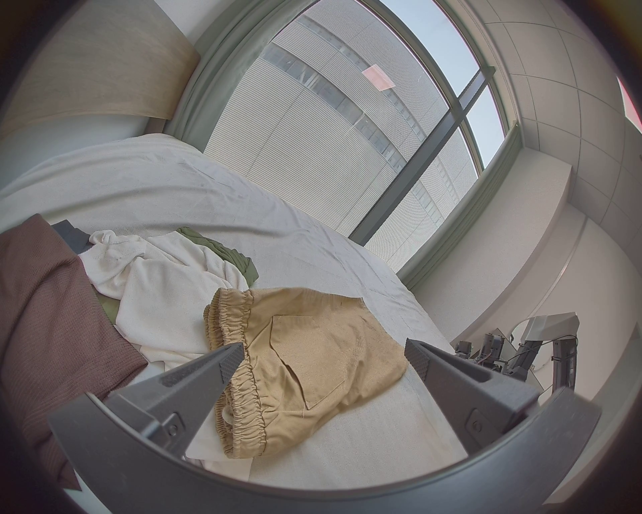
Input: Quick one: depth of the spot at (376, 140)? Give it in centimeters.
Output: 113.5 cm
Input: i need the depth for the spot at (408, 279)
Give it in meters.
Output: 1.784 m
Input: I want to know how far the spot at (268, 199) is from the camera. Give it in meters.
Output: 0.839 m
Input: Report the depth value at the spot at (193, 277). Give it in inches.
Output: 7.4 in
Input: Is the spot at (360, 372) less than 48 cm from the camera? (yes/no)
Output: yes
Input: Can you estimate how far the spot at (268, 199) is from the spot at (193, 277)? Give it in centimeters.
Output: 73.2 cm
